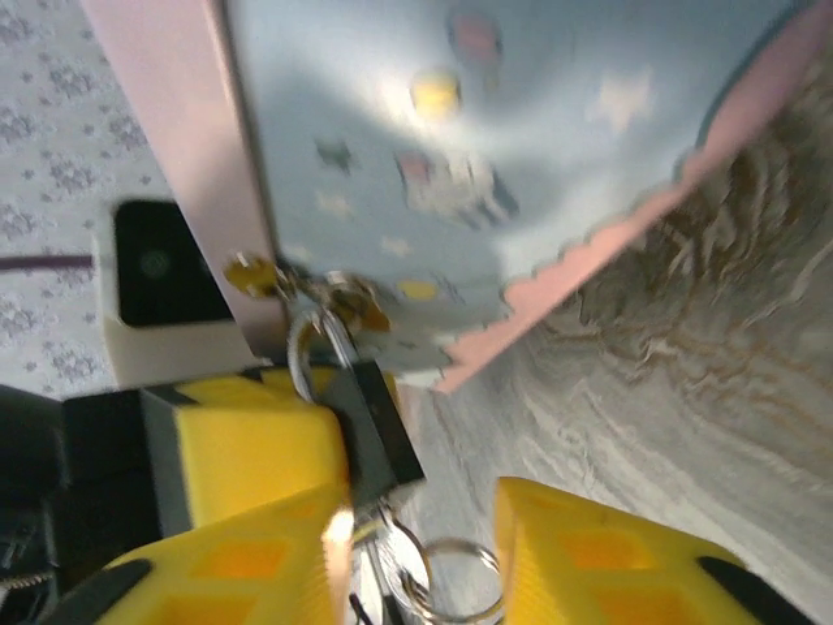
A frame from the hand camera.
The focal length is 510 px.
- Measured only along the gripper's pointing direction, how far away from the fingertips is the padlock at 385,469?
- 5mm
